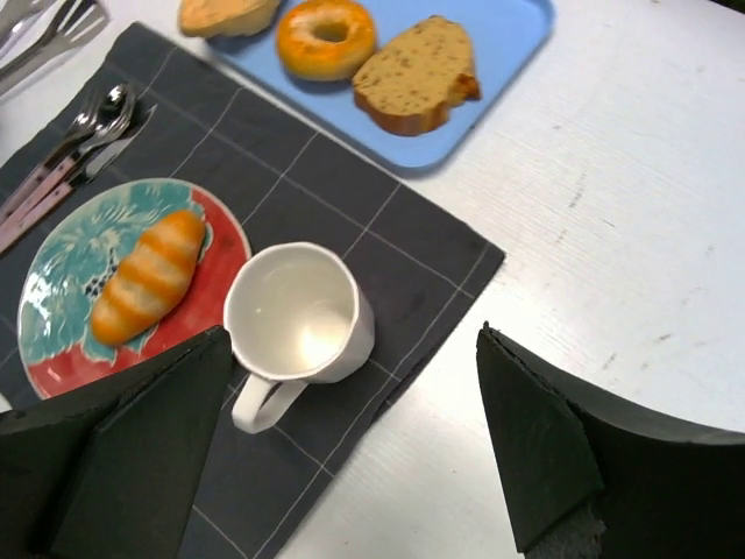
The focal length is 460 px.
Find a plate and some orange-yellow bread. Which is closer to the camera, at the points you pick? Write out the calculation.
Plate: at (78, 256), depth ≈ 41.5 cm
Orange-yellow bread: at (151, 280), depth ≈ 36.4 cm
Compare the depths: 36.4 < 41.5
Answer: orange-yellow bread
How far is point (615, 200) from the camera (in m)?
0.367
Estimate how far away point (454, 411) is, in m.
0.342
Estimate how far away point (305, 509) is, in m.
0.338
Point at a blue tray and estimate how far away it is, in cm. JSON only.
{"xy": [508, 29], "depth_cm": 42.5}
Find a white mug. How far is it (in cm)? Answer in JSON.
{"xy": [298, 320], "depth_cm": 34.7}
